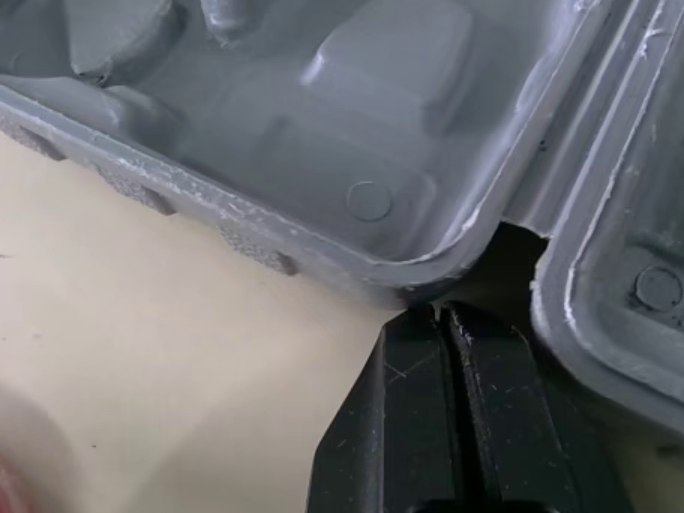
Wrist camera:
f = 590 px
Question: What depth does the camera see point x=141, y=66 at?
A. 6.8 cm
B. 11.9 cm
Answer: B

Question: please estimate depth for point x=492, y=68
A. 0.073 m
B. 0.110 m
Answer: B

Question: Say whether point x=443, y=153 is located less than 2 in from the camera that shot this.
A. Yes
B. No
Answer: B

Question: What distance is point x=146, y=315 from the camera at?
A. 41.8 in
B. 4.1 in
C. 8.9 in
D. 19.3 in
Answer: B

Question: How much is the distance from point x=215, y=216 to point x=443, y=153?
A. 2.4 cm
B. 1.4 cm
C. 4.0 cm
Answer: C

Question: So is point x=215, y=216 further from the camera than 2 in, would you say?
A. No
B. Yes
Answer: B

